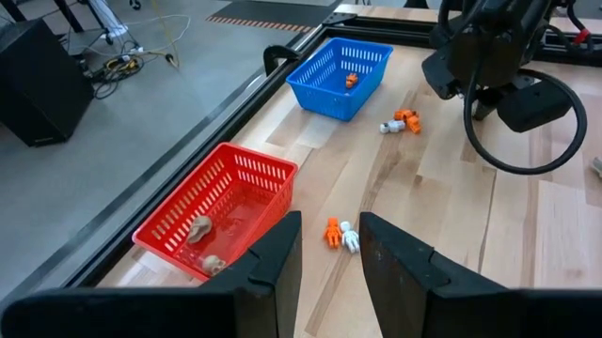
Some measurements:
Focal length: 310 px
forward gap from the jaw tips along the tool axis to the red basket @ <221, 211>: 24 cm
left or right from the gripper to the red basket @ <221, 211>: left
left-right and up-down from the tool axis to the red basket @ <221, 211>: left 11 cm, then down 12 cm
